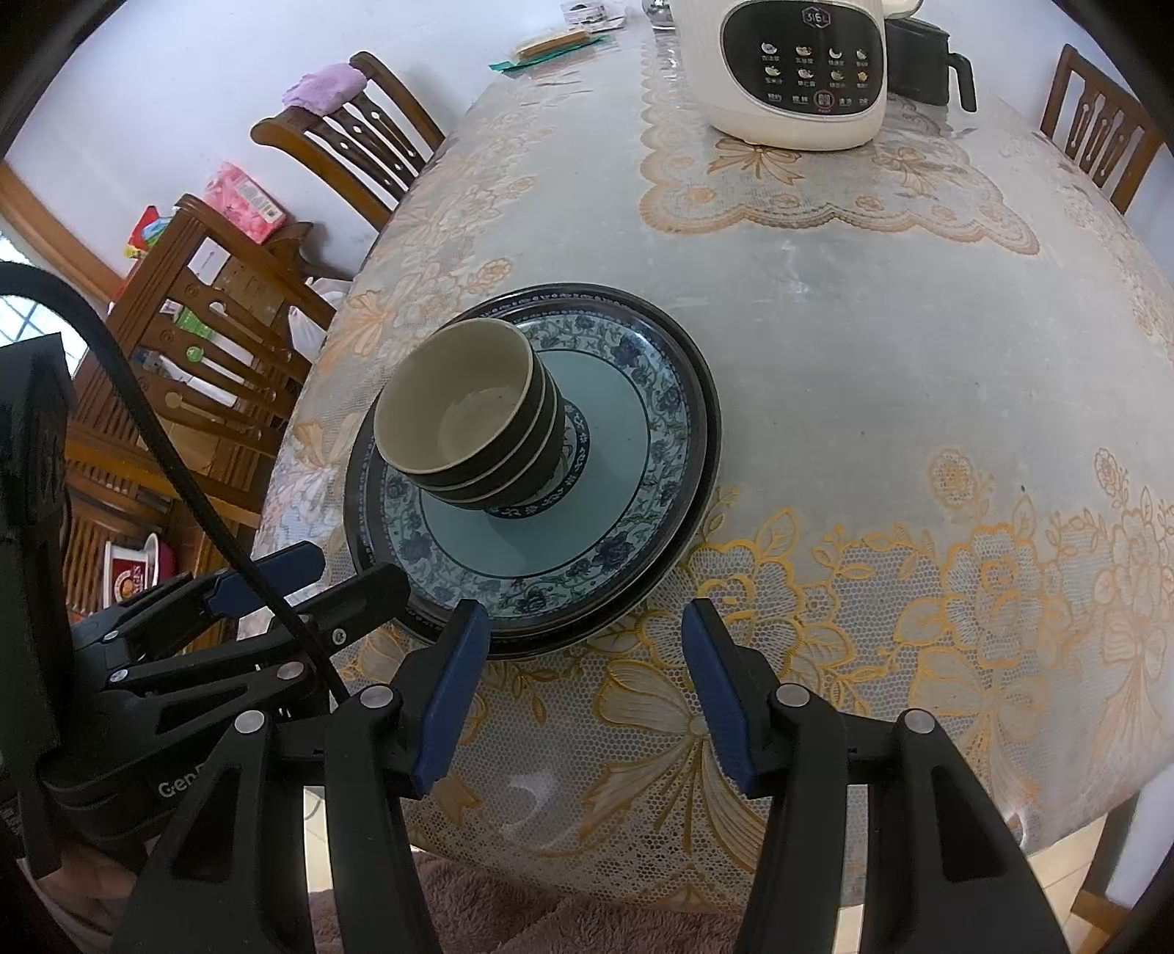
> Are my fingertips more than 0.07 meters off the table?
No.
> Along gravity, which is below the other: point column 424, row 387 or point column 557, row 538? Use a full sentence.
The one that's lower is point column 557, row 538.
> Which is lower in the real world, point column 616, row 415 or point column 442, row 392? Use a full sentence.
Of point column 616, row 415 and point column 442, row 392, point column 616, row 415 is lower.
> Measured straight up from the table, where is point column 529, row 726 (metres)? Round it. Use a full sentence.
Measured up from the table, point column 529, row 726 is at 0.00 meters.
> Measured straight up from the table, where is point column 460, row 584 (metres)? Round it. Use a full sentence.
Measured up from the table, point column 460, row 584 is at 0.02 meters.
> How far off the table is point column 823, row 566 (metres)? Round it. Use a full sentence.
Point column 823, row 566 is 0.00 meters above the table.
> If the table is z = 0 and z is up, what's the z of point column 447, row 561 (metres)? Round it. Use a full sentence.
Measured up from the table, point column 447, row 561 is at 0.02 meters.
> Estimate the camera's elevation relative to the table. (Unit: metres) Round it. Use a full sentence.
The lens's height over the table is 0.17 meters.
